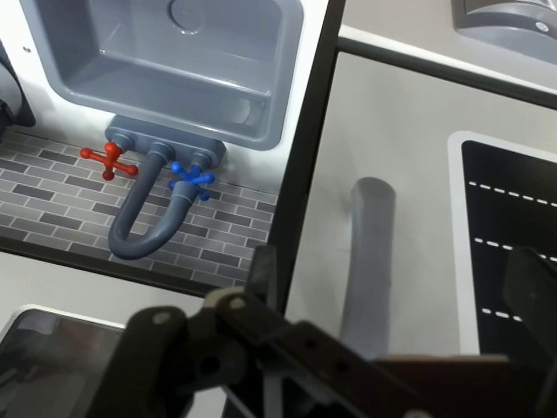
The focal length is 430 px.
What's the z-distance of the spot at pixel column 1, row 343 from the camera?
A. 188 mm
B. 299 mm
B
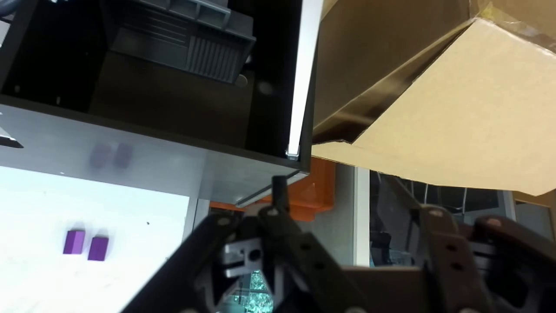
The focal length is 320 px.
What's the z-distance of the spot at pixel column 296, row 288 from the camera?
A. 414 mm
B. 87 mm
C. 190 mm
B
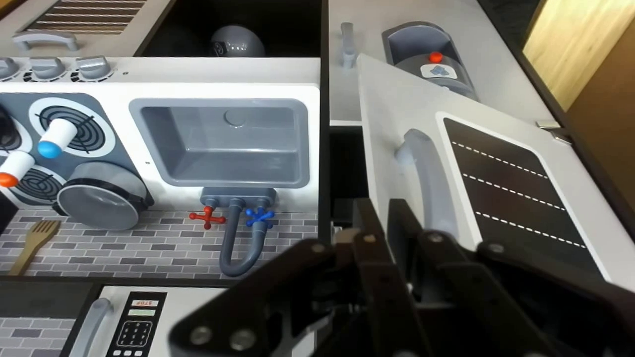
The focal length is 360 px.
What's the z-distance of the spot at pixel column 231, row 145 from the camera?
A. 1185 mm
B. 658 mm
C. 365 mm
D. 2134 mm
B
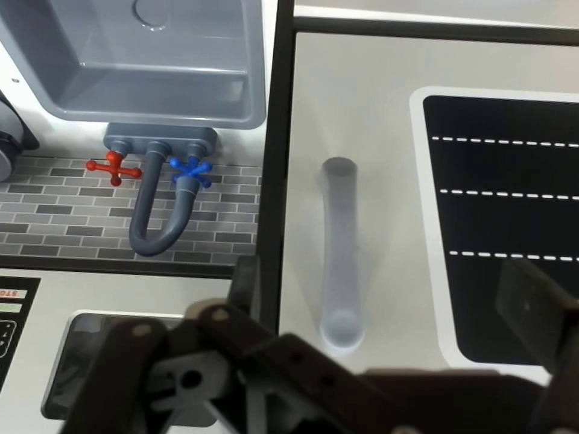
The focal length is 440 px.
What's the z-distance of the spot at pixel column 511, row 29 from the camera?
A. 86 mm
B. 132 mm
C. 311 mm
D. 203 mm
C
